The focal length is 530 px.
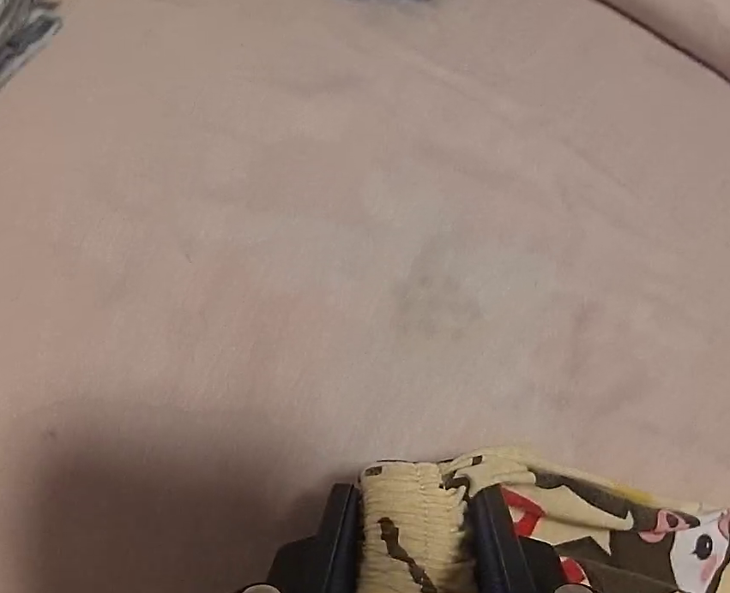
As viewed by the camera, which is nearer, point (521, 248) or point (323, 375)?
point (323, 375)

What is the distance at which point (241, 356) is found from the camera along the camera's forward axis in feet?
0.50

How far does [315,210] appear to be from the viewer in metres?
0.19

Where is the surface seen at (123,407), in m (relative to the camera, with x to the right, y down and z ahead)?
(-0.068, 0.029, 0.134)

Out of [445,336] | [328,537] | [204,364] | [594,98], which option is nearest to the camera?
[328,537]

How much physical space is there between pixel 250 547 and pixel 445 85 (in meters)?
0.23

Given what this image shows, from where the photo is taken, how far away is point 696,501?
0.16 m

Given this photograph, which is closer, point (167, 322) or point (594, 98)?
point (167, 322)

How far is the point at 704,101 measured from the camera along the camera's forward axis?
372 millimetres

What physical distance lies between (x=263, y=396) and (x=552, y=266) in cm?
12.5

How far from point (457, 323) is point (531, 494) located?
2.53 inches

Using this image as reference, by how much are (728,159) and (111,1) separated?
0.43 meters

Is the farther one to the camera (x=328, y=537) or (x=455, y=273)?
(x=455, y=273)

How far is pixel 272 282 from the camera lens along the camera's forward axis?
16.7cm

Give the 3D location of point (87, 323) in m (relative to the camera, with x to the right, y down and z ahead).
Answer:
(-0.084, 0.006, 0.144)

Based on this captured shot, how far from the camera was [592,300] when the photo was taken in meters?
0.20

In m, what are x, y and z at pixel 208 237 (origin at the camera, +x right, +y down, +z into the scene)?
(-0.052, -0.020, 0.171)

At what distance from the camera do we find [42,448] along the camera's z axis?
12.2 cm

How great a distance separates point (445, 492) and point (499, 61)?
263 millimetres

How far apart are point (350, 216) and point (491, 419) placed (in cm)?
8.7

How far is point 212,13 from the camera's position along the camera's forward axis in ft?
0.81

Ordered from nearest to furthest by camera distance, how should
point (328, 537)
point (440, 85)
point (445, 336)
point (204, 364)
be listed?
1. point (328, 537)
2. point (204, 364)
3. point (445, 336)
4. point (440, 85)

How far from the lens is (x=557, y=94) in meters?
0.28
